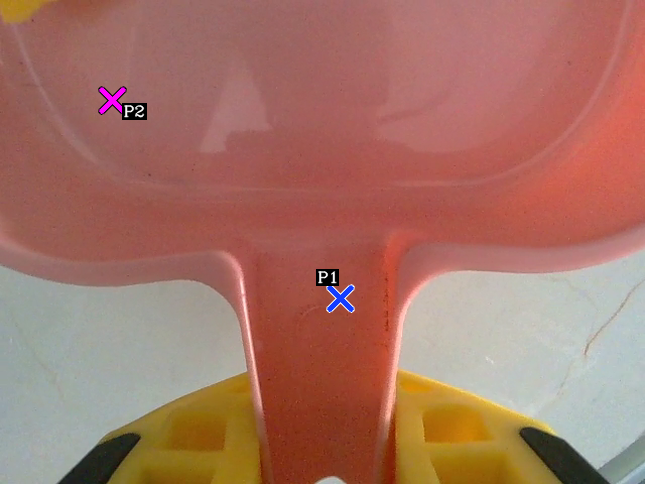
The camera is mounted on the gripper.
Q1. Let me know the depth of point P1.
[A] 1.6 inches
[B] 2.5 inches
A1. B

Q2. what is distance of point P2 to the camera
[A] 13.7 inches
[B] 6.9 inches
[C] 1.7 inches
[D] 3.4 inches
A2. D

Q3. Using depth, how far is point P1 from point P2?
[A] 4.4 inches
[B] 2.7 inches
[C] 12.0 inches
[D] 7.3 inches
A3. B

